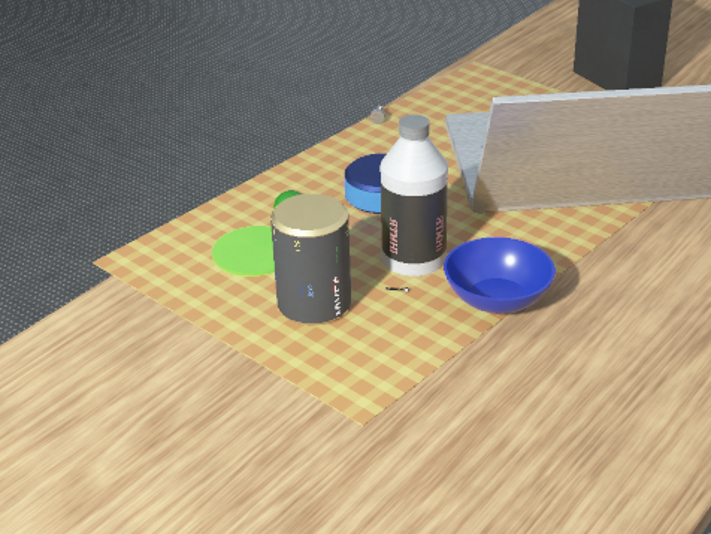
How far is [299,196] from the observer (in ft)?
3.70

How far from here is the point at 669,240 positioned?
124.9cm

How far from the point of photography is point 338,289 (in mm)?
1123

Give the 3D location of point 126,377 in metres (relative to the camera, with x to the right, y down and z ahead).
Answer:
(-0.212, 0.102, 1.084)

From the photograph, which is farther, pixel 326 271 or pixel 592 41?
pixel 592 41

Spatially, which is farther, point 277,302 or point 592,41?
point 592,41

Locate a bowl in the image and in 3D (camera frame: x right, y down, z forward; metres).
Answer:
(499, 274), at (0.148, 0.008, 1.191)

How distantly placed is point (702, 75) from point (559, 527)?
869 millimetres

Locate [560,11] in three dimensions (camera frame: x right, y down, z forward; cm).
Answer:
(31.6, -39.3, 177.9)

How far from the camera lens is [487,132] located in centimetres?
116.1

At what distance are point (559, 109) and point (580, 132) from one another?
0.05 metres

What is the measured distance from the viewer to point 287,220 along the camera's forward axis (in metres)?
1.09

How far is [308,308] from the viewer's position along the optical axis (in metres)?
1.12

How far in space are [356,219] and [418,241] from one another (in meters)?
0.14

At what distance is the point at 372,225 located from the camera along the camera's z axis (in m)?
1.29

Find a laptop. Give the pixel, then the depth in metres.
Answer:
(626, 144), 1.200 metres

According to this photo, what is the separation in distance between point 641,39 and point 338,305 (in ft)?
2.02

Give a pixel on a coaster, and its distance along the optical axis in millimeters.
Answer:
[245,252], 1242 millimeters

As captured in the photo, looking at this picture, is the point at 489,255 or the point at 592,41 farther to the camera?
the point at 592,41

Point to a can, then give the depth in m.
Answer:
(311,258), 1.090 m

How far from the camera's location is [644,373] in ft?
3.51
